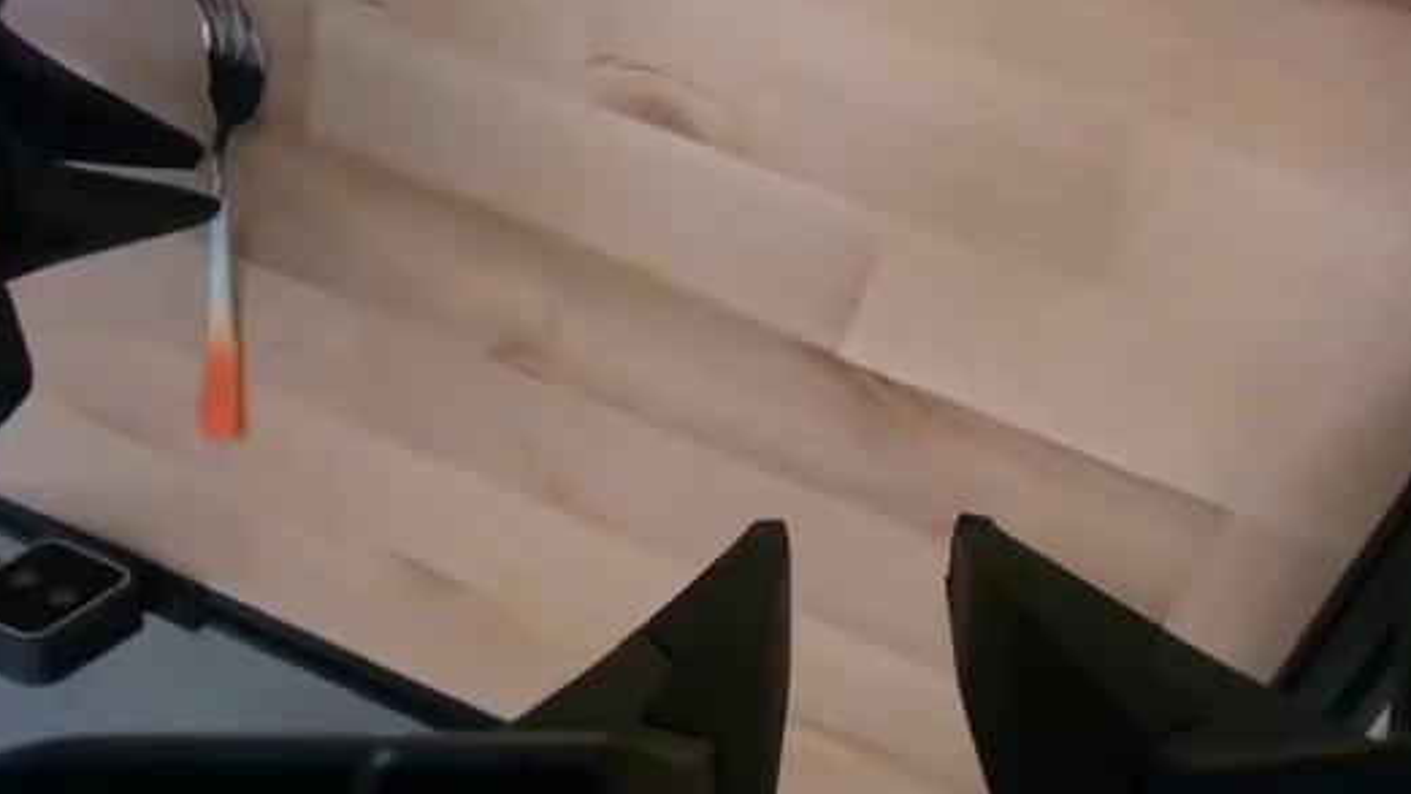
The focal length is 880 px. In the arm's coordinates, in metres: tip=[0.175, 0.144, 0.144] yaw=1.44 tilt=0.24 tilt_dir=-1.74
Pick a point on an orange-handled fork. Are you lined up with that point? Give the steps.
Orange-handled fork: pixel (226, 25)
Going straight down, the gripper lands at: (963, 286)
Gap right in the picture: about -0.233 m
Gap up in the picture: about 0.072 m
Picture right, in the arm's axes = (cos(yaw), sin(yaw)) = (cos(1.44), sin(1.44)) = (0.130, 0.991)
Picture up, in the arm's axes = (-sin(yaw), cos(yaw)) = (-0.991, 0.130)
Move = gap right * picture right + gap up * picture up = -0.233 * (0.130, 0.991) + 0.072 * (-0.991, 0.130) = (-0.102, -0.222) m
New position = tip + move = (0.175, 0.144) + (-0.102, -0.222) = (0.073, -0.078) m
Length of the move = sqrt((-0.102)^2 + (-0.222)^2) = 0.244 m
Lined up (within 0.02 m)? 0.244 >= 0.02, so no
